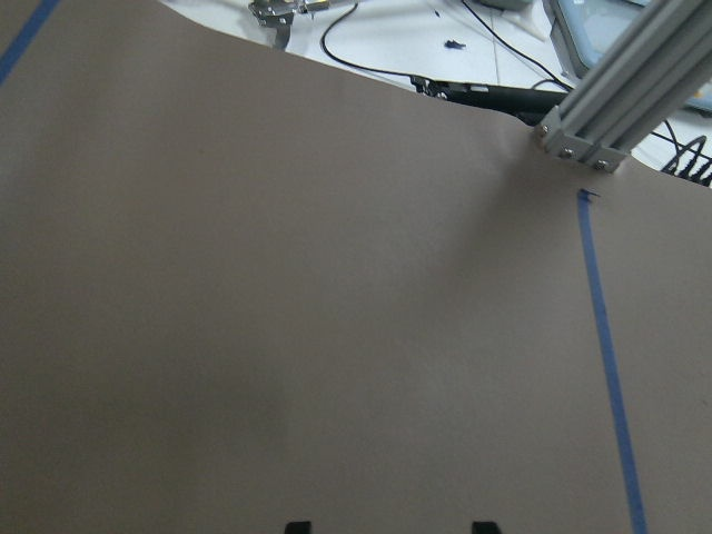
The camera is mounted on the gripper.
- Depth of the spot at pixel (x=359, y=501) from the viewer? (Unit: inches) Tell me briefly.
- The spot at pixel (x=359, y=501) sits 9.5 inches from the camera.
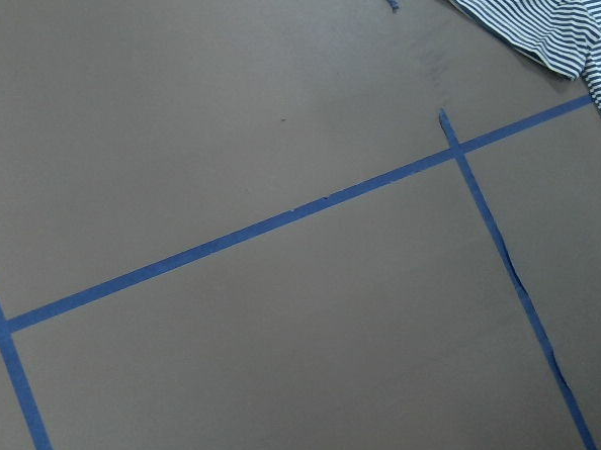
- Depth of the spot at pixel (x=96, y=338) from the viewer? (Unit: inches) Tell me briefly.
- The spot at pixel (x=96, y=338) sits 13.9 inches from the camera.
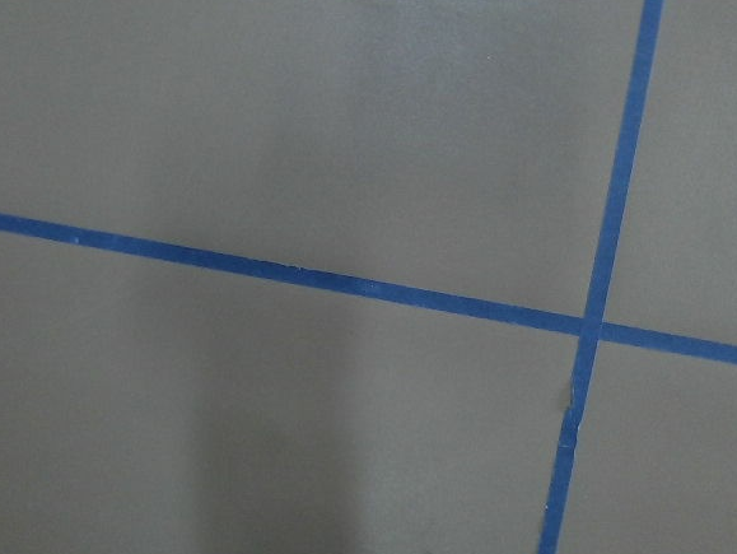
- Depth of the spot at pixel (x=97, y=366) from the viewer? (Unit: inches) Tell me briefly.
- The spot at pixel (x=97, y=366) sits 13.0 inches from the camera.
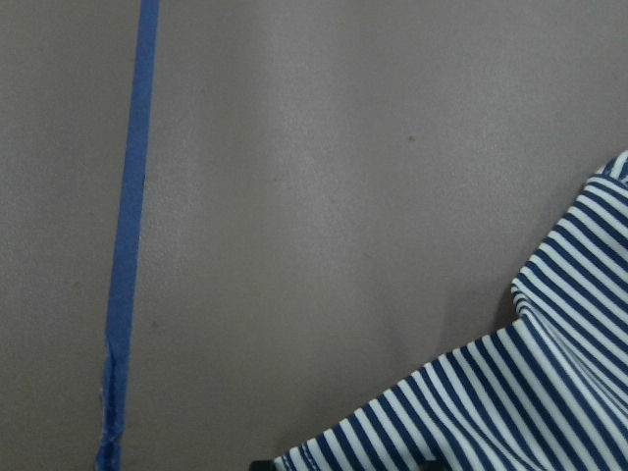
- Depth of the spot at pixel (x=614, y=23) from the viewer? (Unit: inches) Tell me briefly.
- The spot at pixel (x=614, y=23) sits 8.9 inches from the camera.
